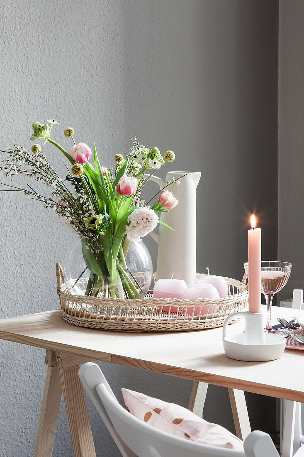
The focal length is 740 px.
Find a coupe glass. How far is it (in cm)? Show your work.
Position in the image: (272, 283)
Edges: (266, 332), (273, 261)
Size in the image = √((273 − 266)² + (332 − 261)²) = 71 px
Physical size ≈ 14.4 cm
Depth = focal length × physical size / size in the image = 740 × 14.4 / 71 = 150.1 cm
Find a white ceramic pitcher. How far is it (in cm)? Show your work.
Position in the image: (182, 227)
Edges: (175, 278), (181, 171)
Size in the image = √((181 − 175)² + (278 − 171)²) = 107 px
Physical size ≈ 26.0 cm
Depth = focal length × physical size / size in the image = 740 × 26.0 / 107 = 179.8 cm
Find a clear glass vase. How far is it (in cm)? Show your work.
Position in the image: (110, 270)
Edges: (64, 273), (152, 267)
Size in the image = √((152 − 64)² + (273 − 267)²) = 88 px
Physical size ≈ 19.8 cm
Depth = focal length × physical size / size in the image = 740 × 19.8 / 88 = 166.5 cm
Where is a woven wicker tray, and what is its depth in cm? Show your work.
Position in the image: (149, 310)
Edges: (62, 310), (246, 305)
Size in the image = √((246 − 62)² + (310 − 305)²) = 184 px
Physical size ≈ 39.6 cm
Depth = focal length × physical size / size in the image = 740 × 39.6 / 184 = 159.3 cm
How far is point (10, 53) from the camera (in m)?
1.990
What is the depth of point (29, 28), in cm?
204.1
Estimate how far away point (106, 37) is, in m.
2.289
